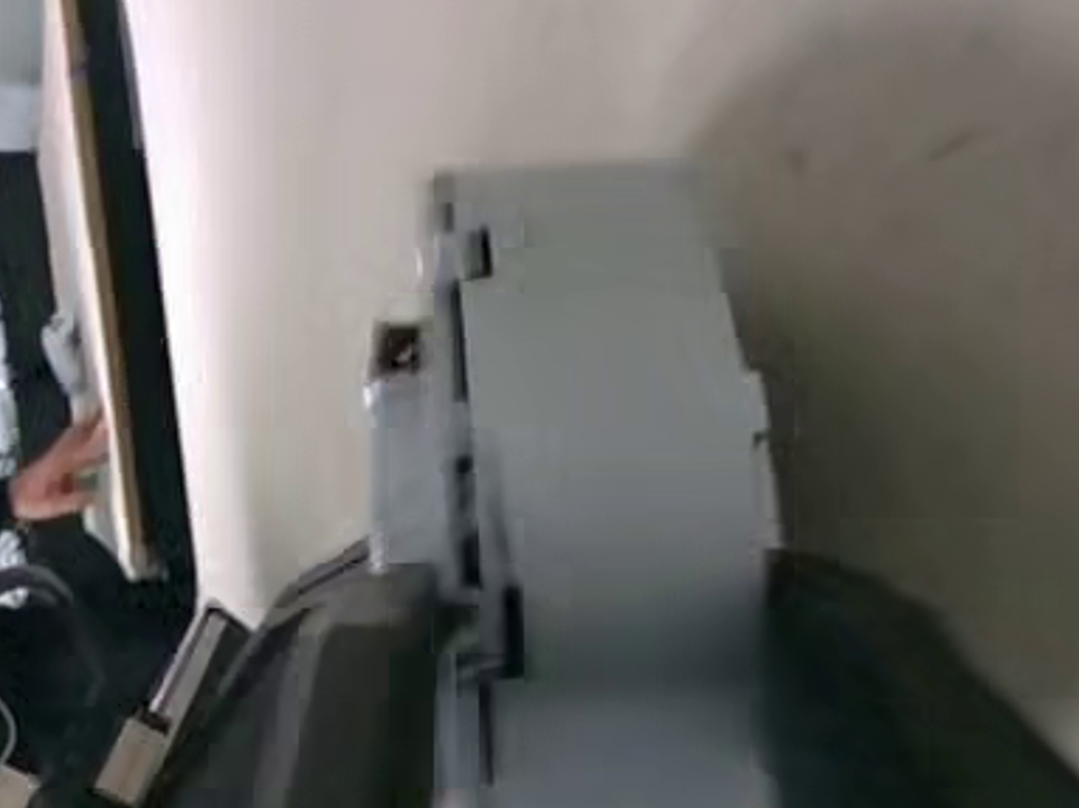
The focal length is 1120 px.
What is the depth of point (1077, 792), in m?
0.068
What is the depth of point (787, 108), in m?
0.131
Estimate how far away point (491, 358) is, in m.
0.093
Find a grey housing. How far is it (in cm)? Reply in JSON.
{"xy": [607, 561], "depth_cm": 8.9}
